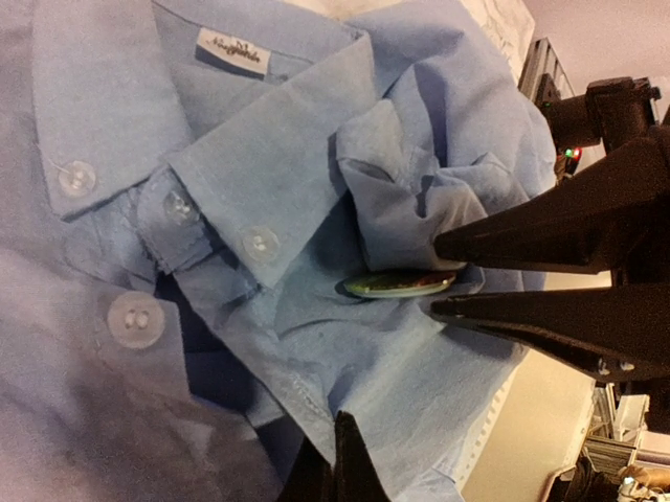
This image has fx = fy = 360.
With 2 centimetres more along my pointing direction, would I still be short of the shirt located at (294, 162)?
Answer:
Yep
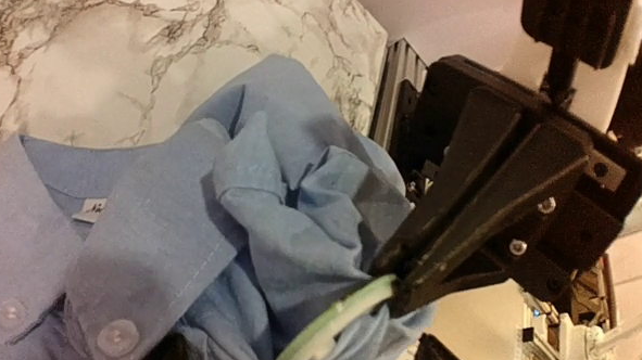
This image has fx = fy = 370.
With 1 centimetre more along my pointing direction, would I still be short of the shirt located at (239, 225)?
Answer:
Yep
